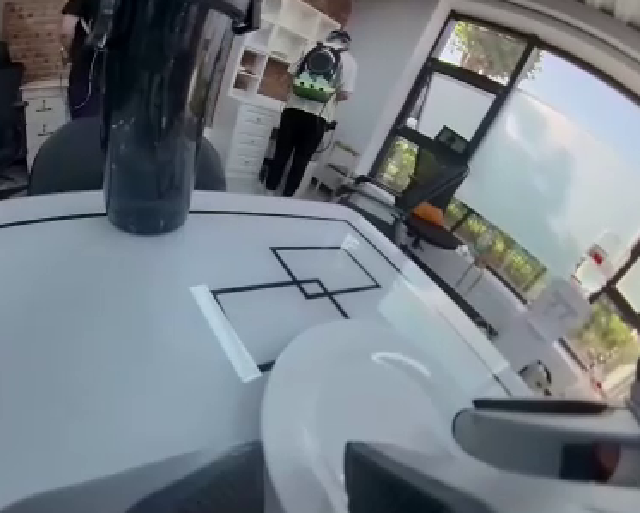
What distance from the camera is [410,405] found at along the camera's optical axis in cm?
14.0

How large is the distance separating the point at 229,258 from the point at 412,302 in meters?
0.182

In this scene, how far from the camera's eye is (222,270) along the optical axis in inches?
7.04

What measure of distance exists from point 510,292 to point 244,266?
259.0cm

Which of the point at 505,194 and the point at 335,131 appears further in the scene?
the point at 335,131

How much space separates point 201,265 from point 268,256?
5.8 cm

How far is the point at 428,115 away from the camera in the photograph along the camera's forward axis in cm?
265.6

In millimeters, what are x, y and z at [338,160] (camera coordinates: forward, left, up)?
(2776, -205, 1029)

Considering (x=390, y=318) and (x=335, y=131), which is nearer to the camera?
(x=390, y=318)

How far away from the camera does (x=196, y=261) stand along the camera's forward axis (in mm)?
175

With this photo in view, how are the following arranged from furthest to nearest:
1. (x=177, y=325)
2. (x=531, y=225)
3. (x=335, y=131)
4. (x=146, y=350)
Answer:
(x=335, y=131) > (x=531, y=225) > (x=177, y=325) > (x=146, y=350)

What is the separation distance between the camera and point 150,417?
0.083 m

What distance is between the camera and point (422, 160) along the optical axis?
197.9 centimetres

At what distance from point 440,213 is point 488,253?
831mm

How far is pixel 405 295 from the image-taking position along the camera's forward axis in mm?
260

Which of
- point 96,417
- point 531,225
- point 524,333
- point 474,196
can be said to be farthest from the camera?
point 474,196

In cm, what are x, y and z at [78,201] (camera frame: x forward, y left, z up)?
(17.6, 20.7, 5.9)

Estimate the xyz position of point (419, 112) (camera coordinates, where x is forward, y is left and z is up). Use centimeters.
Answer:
(271.4, -108.8, 161.5)

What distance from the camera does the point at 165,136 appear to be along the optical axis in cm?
14.3

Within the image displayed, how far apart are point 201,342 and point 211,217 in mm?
141

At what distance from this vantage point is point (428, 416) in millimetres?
139

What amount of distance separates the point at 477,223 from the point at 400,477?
2907 mm

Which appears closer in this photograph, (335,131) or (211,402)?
(211,402)
